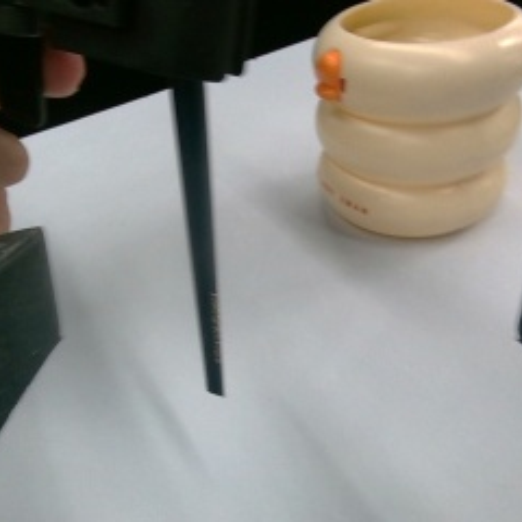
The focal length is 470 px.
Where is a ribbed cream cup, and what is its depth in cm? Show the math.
Pixel: (420, 120)
Edges: (316, 119), (520, 119)
Size in the image = 520 - 316 = 204 px
True size ~ 9.7 cm
Depth = focal length * true size / size in the image = 470 * 9.7 / 204 = 22.3 cm
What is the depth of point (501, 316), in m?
0.208
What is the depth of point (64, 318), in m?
0.240
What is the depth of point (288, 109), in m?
0.395
